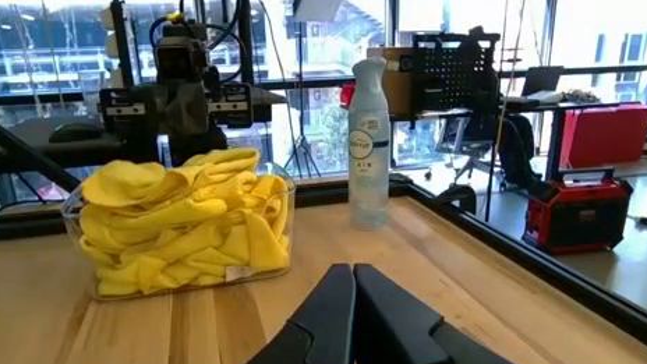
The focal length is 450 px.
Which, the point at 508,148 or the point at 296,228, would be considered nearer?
the point at 296,228

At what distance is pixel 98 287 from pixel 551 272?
0.52m

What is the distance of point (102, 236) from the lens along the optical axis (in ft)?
1.57

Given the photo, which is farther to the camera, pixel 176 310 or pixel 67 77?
pixel 67 77

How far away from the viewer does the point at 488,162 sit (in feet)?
11.77

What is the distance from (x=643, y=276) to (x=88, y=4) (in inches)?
160.55

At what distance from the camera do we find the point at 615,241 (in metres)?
2.61

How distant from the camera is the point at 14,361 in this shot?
1.272 ft

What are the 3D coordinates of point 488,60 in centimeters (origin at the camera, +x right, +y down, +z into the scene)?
(96.6, -70.8, 270.9)

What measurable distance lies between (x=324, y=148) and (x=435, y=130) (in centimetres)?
93.5

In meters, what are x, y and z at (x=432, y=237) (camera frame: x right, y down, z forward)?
(0.155, 0.080, 0.644)

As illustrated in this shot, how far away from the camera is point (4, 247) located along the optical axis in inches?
25.43

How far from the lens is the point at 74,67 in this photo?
11.581 feet

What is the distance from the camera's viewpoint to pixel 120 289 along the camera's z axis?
0.49 m

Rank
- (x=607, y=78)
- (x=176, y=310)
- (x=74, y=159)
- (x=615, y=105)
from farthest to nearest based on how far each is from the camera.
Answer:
(x=607, y=78) > (x=615, y=105) > (x=74, y=159) > (x=176, y=310)

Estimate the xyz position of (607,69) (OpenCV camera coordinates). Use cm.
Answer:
(284.4, -112.8, 463.5)

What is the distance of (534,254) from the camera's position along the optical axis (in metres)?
0.55

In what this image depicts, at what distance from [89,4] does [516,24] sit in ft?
11.69

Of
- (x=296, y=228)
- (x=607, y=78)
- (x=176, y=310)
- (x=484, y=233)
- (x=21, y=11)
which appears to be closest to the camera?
(x=176, y=310)

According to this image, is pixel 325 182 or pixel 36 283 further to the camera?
pixel 325 182

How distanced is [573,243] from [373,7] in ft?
8.06

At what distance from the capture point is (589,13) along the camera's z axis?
14.509 ft

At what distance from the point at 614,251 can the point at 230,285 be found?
2.75 meters
